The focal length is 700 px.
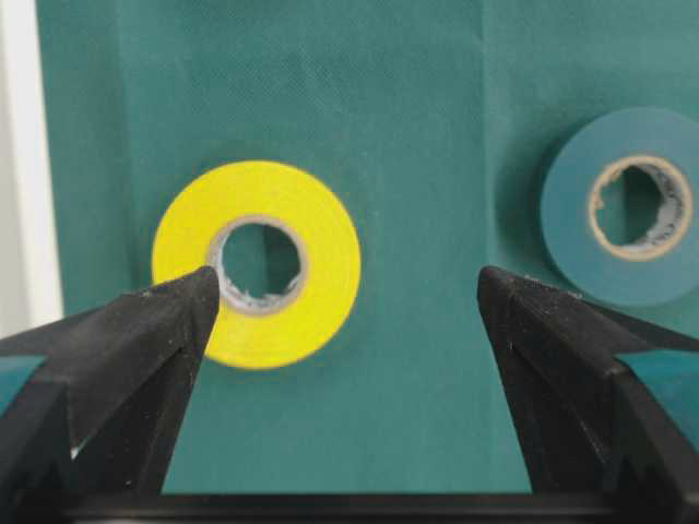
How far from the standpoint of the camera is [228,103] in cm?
26.2

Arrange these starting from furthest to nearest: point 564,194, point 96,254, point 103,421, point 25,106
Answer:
1. point 96,254
2. point 564,194
3. point 25,106
4. point 103,421

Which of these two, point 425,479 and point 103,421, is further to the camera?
point 425,479

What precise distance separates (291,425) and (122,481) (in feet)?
0.518

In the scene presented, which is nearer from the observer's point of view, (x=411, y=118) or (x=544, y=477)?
(x=544, y=477)

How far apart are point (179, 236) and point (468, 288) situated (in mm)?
111

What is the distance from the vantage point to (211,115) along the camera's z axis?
263 millimetres

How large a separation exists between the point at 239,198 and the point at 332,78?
58mm

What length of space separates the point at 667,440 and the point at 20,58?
21.4 centimetres

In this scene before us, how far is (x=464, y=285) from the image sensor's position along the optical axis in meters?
0.270

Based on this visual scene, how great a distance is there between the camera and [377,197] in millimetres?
266

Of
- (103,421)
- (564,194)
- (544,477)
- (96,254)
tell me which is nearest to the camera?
(103,421)

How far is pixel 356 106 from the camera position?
26.2 cm

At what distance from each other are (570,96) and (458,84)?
43 millimetres

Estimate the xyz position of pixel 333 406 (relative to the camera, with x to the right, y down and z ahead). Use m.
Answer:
(-0.002, 0.060, 0.276)

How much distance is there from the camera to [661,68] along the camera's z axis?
26.0 centimetres

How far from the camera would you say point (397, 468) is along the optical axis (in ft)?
0.916

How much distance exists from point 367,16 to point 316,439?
0.165 metres

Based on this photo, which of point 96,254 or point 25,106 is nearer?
point 25,106

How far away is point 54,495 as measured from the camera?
8.8 centimetres

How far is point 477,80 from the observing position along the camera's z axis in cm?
26.1

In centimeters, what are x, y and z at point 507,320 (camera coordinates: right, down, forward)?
(3.5, 1.3, 14.3)

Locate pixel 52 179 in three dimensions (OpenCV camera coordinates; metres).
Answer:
(-0.109, -0.029, 0.265)
